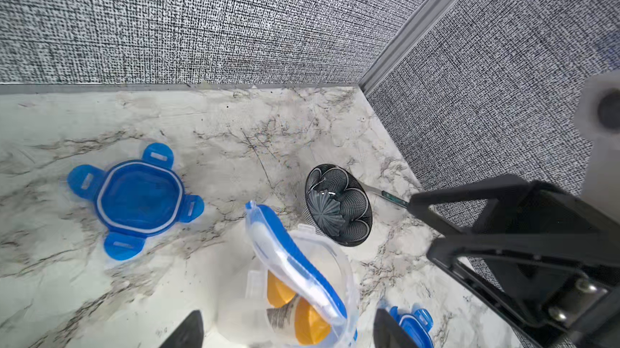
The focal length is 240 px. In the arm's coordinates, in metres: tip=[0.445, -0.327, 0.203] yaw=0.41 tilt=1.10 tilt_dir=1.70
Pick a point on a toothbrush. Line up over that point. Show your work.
Toothbrush: pixel (289, 260)
Where the gripper would land: (194, 336)
Gap right in the picture ~ 0.021 m
Gap up in the picture ~ 0.032 m
Picture right, in the arm's axes = (cos(yaw), sin(yaw)) = (cos(0.41), sin(0.41)) = (0.917, 0.399)
Picture up, in the arm's axes = (-sin(yaw), cos(yaw)) = (-0.399, 0.917)
Move = gap right * picture right + gap up * picture up = 0.021 * (0.917, 0.399) + 0.032 * (-0.399, 0.917) = (0.006, 0.038) m
Goal = tip + move = (0.445, -0.327) + (0.006, 0.038) = (0.451, -0.289) m
Length of the move = sqrt(0.006**2 + 0.038**2) = 0.038 m
Lined up already (within 0.02 m)? 0.038 >= 0.02, so no
